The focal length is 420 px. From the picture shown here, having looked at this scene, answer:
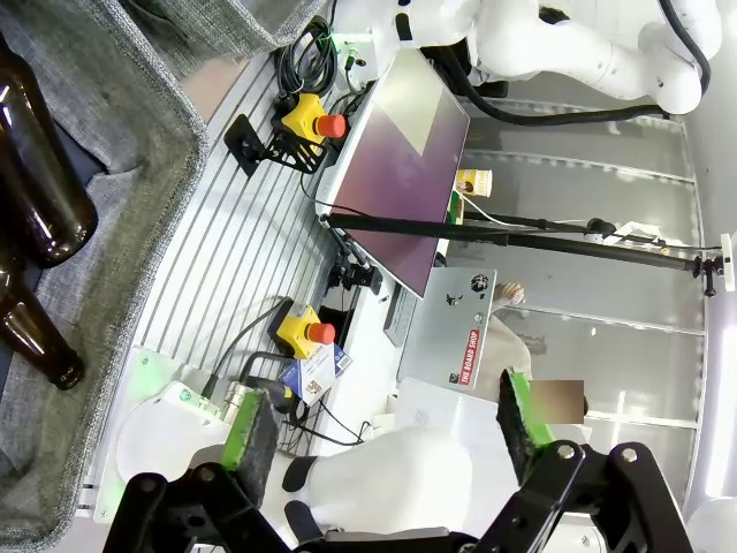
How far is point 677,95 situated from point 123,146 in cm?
76.4

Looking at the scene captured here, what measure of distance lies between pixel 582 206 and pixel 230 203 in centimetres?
279.1

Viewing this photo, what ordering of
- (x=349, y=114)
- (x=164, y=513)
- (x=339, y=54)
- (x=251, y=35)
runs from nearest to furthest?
1. (x=164, y=513)
2. (x=251, y=35)
3. (x=339, y=54)
4. (x=349, y=114)

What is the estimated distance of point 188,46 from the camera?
0.262 metres

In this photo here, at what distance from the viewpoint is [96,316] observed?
23.3 centimetres

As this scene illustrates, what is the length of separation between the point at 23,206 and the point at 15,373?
111mm

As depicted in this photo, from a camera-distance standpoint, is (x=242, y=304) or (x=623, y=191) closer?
(x=242, y=304)

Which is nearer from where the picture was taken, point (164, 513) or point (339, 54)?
point (164, 513)

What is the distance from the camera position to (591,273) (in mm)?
2617

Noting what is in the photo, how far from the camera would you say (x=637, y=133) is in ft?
8.854

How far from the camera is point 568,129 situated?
288.5cm

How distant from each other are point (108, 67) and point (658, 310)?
309.1 cm

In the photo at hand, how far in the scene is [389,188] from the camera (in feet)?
2.890

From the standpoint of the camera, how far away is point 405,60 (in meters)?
0.913

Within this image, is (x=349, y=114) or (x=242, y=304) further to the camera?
(x=349, y=114)

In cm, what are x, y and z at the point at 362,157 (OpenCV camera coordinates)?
(-1.4, -25.4, 82.0)

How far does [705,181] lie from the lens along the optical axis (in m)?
2.347

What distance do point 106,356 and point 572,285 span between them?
289.5 centimetres

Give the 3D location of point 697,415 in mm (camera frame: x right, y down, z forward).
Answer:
(2253, 908, 2121)

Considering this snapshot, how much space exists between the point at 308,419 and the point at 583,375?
7.583 feet

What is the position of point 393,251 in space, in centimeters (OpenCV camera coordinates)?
(5.2, -6.6, 88.4)

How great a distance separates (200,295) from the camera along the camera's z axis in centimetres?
55.7

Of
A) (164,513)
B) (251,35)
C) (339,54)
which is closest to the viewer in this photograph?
(164,513)
